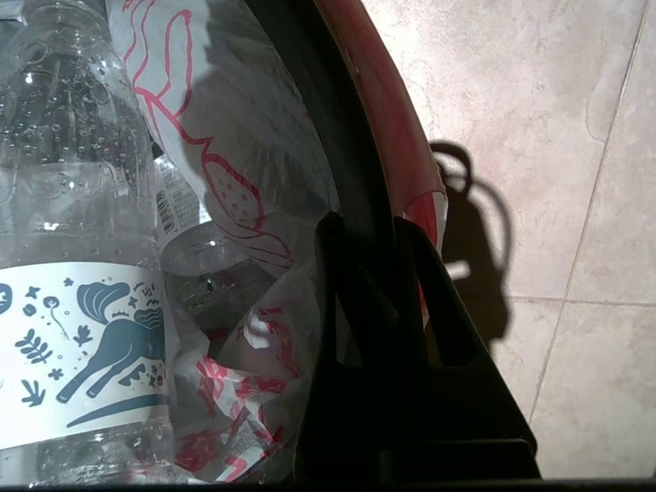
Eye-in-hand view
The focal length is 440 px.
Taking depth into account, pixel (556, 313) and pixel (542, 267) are 5.7 cm apart.
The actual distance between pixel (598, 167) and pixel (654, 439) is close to 35.6 cm.
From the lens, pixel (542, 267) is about 41.5 cm away.
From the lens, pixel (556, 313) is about 43.4 cm away.
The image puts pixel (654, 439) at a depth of 49.7 cm.
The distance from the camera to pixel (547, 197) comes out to 38.9 cm.
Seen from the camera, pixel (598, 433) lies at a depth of 49.3 cm.
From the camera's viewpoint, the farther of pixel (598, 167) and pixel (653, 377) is pixel (653, 377).
